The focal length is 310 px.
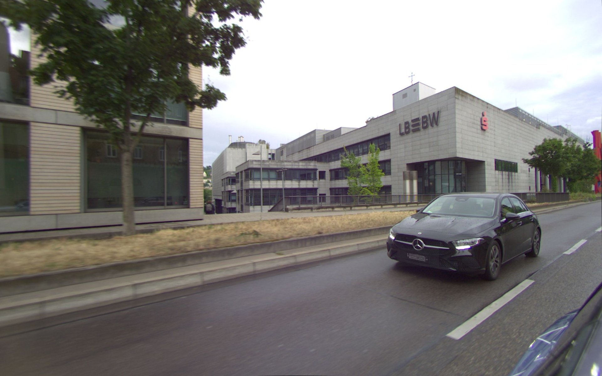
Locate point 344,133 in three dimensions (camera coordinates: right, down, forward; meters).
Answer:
(8.84, -9.00, 57.79)

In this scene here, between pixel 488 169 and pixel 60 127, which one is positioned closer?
pixel 60 127

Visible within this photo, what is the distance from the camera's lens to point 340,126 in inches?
2497

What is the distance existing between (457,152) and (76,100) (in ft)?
114

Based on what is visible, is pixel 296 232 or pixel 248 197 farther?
pixel 248 197

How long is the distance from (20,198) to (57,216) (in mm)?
1296

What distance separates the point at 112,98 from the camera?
292 inches

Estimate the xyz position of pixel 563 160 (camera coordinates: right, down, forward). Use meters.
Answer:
(34.61, -3.03, 40.41)

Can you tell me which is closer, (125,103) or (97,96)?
(97,96)

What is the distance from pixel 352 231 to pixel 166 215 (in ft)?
30.3

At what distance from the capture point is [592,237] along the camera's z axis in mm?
9343

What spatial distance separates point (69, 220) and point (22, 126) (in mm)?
3847

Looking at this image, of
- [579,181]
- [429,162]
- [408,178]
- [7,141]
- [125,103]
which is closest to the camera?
[125,103]

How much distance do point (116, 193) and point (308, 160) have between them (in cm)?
4880

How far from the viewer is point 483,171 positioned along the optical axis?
3987cm

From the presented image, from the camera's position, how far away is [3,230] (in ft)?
33.9

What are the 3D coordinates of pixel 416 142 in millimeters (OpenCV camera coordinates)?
(15327, -5204, 39785)

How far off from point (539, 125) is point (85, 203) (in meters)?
69.4

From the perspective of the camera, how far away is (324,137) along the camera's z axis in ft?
233

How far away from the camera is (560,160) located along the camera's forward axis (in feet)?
130

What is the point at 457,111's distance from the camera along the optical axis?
3392 centimetres

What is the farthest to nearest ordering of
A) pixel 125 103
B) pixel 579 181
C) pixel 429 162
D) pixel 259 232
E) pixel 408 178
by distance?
1. pixel 579 181
2. pixel 429 162
3. pixel 408 178
4. pixel 125 103
5. pixel 259 232

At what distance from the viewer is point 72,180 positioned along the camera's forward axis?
11.6m
